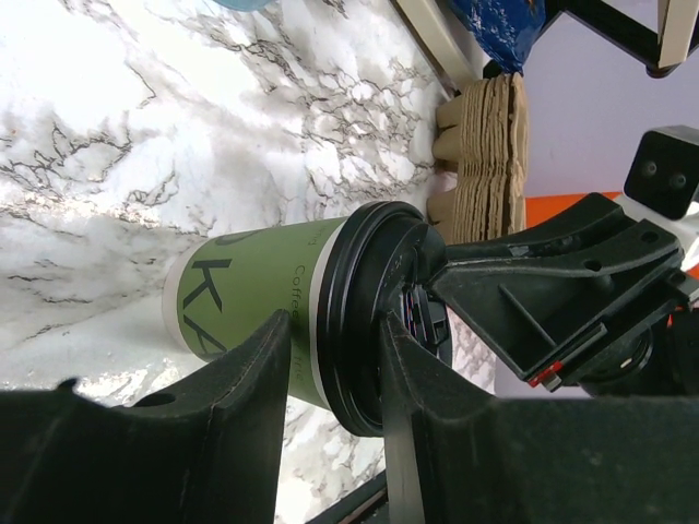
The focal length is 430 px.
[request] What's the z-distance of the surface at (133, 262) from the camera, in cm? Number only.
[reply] 18.8
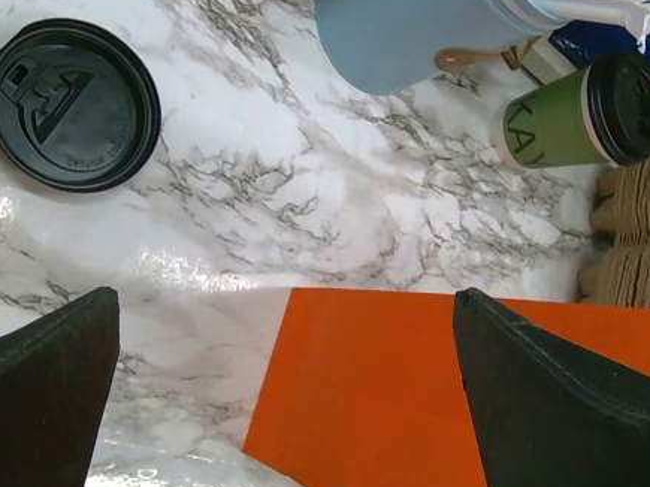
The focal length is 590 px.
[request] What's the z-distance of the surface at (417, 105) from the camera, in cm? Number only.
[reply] 47.7
